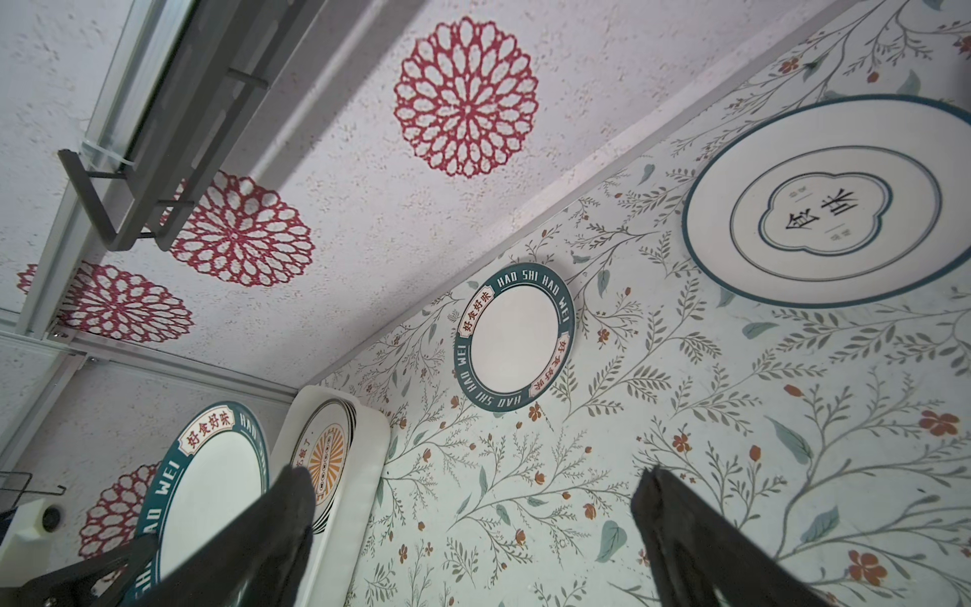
Question: Tell me how to nudge the arm so it's aiming right at the thin-ringed plate @ (830,201).
A) left: 282 mm, up: 28 mm B) left: 282 mm, down: 28 mm C) right: 282 mm, up: 28 mm D) right: 282 mm, down: 28 mm
Answer: C) right: 282 mm, up: 28 mm

Question: Which side would I find the small teal lettered plate @ (512,345) on relative to my fingers, left or right?
A) left B) right
Answer: B) right

Question: how far in front of the tool tip is the thin-ringed plate @ (830,201), along the approach
A) 520 mm B) 330 mm C) 210 mm
Answer: C) 210 mm

Question: Tell me how much farther the gripper must advance to line up with the small teal lettered plate @ (512,345).
A) 633 mm B) 1384 mm C) 289 mm
Answer: C) 289 mm

